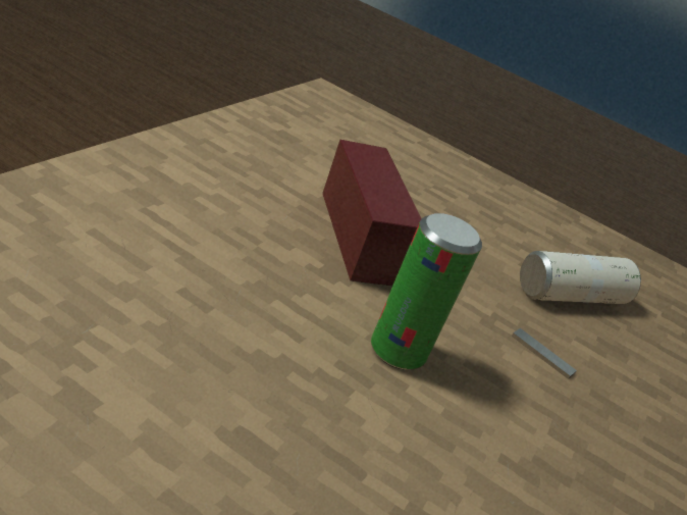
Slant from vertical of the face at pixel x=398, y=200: 90 deg
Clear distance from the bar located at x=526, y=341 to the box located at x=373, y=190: 119 mm
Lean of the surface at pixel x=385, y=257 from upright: 0 deg
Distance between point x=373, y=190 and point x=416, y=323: 180 mm
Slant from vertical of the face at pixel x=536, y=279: 0 deg
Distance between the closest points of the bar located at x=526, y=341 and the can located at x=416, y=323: 113 mm
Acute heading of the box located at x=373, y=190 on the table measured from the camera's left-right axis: 79 deg
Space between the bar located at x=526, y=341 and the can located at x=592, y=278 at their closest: 59 mm
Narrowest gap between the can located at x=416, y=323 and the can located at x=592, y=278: 177 mm
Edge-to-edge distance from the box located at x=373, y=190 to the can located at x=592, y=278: 147 mm
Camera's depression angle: 32 deg
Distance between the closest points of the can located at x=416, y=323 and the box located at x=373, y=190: 69 mm
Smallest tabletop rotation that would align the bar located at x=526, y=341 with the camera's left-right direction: 44 deg
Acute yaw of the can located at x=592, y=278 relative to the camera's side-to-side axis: 17 deg
